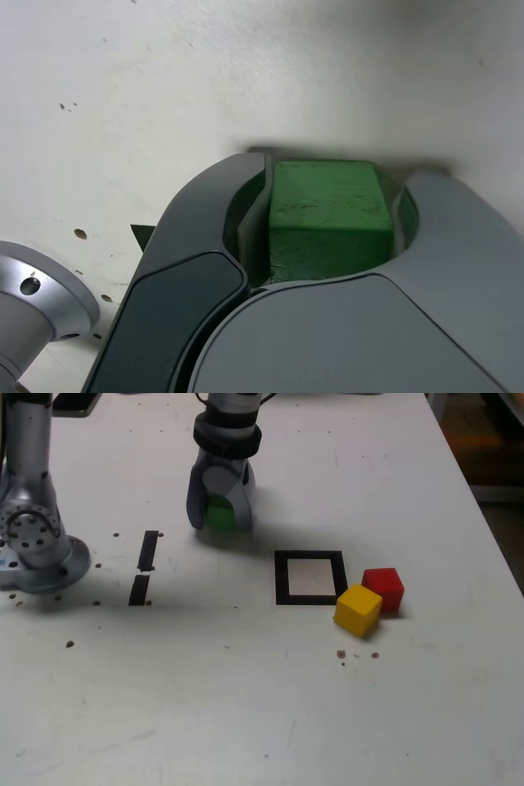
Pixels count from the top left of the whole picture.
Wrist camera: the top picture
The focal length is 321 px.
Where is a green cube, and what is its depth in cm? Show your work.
Pixel: (329, 218)
Endpoints: (268, 221), (391, 221)
Size in the image = 391 - 268 = 123 px
True size ≈ 3.7 cm
Distance = focal length × true size / size in the image = 321 × 3.7 / 123 = 9.7 cm
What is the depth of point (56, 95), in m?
0.140
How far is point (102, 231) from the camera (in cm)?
19.1
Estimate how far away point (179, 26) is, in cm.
10.9
